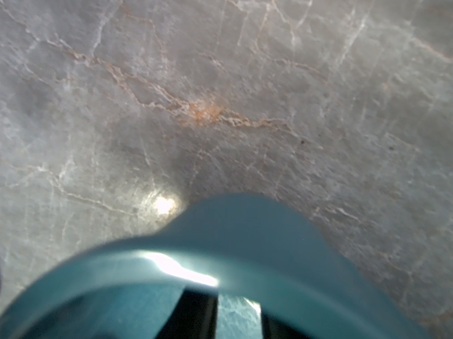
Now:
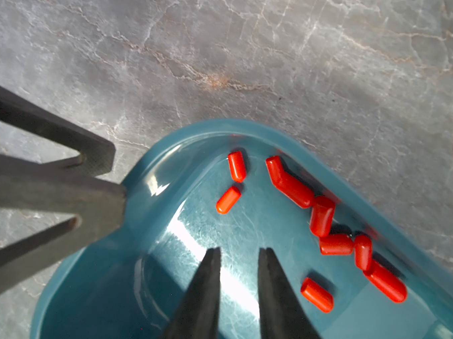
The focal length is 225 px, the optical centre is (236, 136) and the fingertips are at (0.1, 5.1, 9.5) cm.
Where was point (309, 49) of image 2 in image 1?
[352, 62]
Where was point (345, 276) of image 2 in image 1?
out of view
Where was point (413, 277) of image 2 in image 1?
out of view
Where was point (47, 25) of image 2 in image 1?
out of view
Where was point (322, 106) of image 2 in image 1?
[372, 157]
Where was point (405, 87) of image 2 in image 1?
out of view
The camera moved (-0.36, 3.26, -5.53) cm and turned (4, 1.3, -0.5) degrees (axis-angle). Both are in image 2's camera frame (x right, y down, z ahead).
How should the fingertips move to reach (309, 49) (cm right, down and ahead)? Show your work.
Match in image 1: (352, 62)
Lens distortion: small
Corrected for the turn = (352, 62) rotated by (-4, -1.3, 0.5) degrees = (344, 81)
Disparity in x = 344 − 309 = 35 px
Pixels from centre = 344 − 236 = 108 px
Depth = (focal length × move right − pixels from centre × move ahead) ÷ disparity = (225 × (-0.36) − 108 × (-5.53)) ÷ 35 = (-81 − (-597.24)) ÷ 35 = 516.24 ÷ 35 = 14.7 cm
Right of the camera ≈ 4.8 cm
Down from the camera ≈ -5.3 cm
From the fingertips = (right, down, depth) − fingertips = (4.8, -5.3, 14.7) − (0.1, 5.1, 9.5) = (4.7, -10.4, 5.2) cm
Would the fingertips close on that exact spot? no
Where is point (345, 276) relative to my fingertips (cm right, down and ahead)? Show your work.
Match in image 1: out of view, so can't triangulate
Estimated depth ≈ 13.8 cm
Right of the camera ≈ 6.7 cm
Down from the camera ≈ 8.0 cm
From the fingertips = (right, down, depth) − fingertips = (6.7, 8.0, 13.8) − (0.1, 5.1, 9.5) = (6.6, 2.9, 4.3) cm
Would the fingertips close on that exact spot? no
